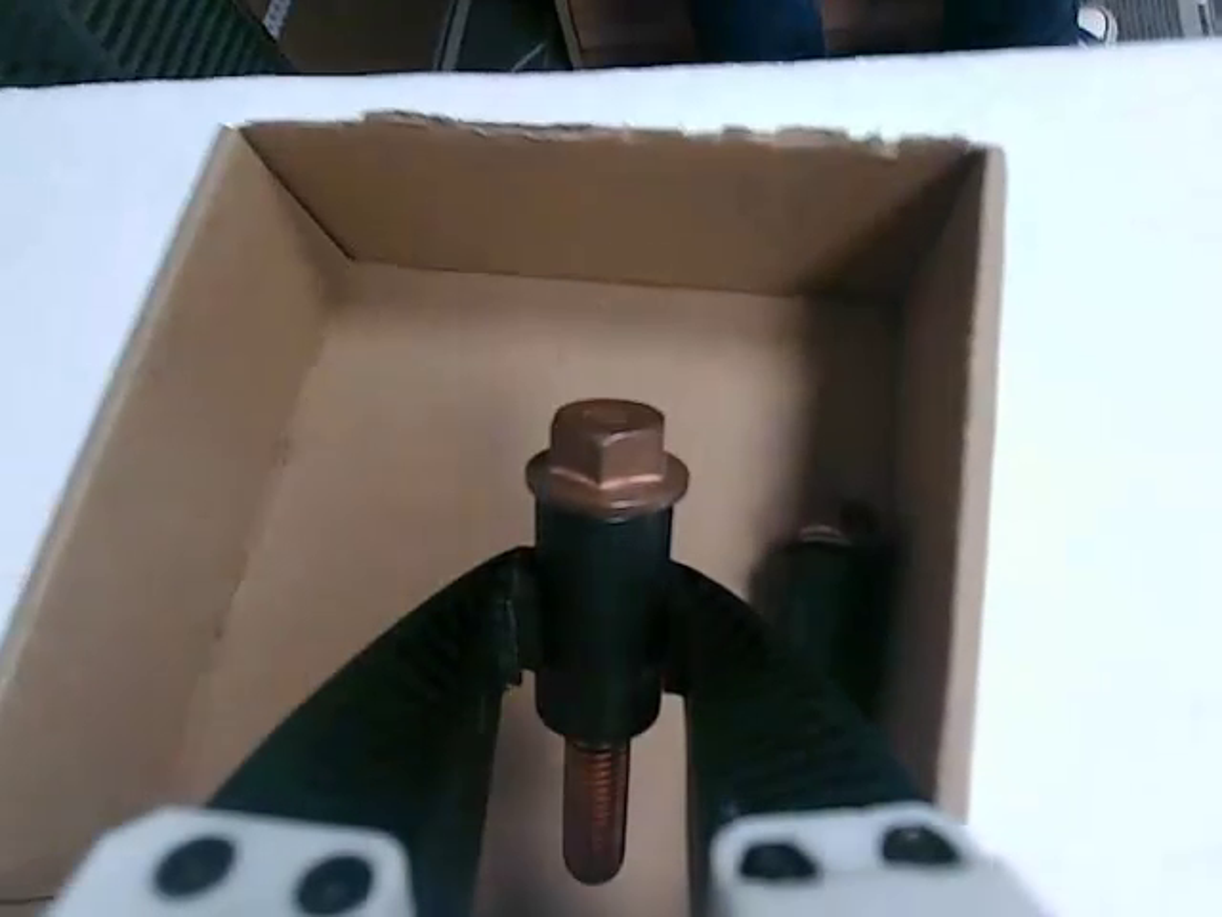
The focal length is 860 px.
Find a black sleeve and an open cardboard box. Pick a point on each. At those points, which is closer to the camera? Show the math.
Black sleeve: pixel (596, 621), depth: about 12.1 cm
Open cardboard box: pixel (287, 478), depth: about 20.9 cm
Depths: 12.1 < 20.9
Closer: black sleeve
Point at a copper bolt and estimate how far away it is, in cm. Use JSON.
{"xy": [608, 467], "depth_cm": 11.4}
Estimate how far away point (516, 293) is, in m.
0.216
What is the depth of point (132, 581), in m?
0.168
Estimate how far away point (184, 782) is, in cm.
18.3
